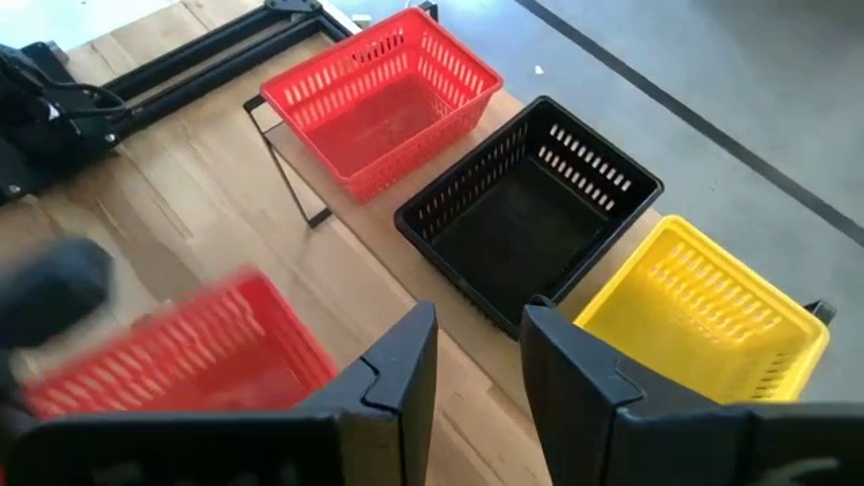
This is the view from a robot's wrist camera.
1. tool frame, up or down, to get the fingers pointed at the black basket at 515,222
down
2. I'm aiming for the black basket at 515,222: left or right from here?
right
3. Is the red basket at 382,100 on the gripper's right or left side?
left
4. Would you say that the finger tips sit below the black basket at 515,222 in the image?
yes
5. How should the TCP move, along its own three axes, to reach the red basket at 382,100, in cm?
6.6 cm to the left, 3.8 cm up, 33.6 cm forward
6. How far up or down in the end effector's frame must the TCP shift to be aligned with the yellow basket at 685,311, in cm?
10.1 cm down
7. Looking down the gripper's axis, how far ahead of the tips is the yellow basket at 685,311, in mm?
185 mm
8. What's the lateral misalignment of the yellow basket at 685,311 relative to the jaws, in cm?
16.7 cm to the right
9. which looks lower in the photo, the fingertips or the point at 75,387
the point at 75,387
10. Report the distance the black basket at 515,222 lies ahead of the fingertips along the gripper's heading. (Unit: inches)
9.4 in
